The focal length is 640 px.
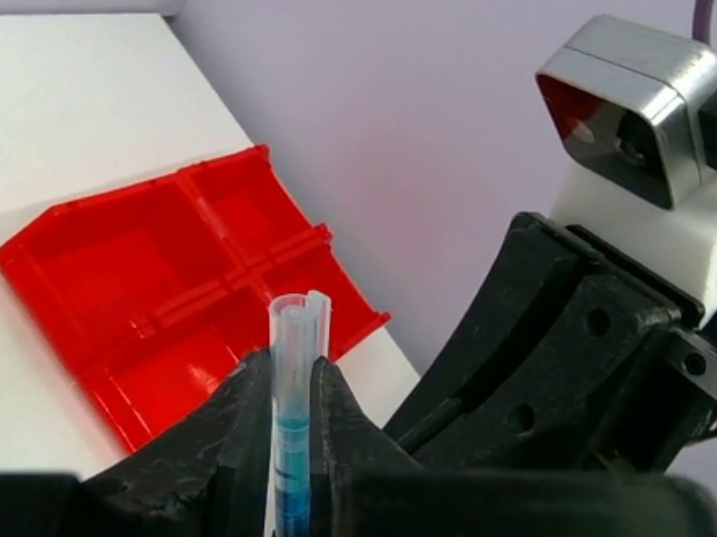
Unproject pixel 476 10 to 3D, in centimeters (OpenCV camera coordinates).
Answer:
(12.3, -27.2, 69.6)

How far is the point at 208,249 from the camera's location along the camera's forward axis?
60.5 centimetres

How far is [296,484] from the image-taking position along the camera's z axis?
161 mm

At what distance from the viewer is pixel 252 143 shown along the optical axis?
838 millimetres

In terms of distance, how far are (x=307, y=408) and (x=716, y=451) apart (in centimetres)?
70.6

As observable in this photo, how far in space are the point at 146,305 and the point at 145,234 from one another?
0.081m

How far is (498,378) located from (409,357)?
68.5cm

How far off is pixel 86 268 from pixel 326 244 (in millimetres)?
261

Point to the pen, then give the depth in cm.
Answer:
(292, 443), 15.4 cm

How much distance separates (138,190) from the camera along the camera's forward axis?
0.566m

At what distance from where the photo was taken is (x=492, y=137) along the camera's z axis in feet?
2.390

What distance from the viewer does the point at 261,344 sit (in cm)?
61.3

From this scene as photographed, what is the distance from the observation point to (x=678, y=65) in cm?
15.6

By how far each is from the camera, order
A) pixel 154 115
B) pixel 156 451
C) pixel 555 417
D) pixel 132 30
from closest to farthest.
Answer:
pixel 156 451
pixel 555 417
pixel 154 115
pixel 132 30

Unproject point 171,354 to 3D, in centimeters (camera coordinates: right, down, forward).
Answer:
(-17.6, 8.1, 58.5)

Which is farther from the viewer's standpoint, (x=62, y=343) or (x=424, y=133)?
(x=424, y=133)

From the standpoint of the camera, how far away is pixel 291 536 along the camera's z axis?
173 mm

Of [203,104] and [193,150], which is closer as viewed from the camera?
[193,150]
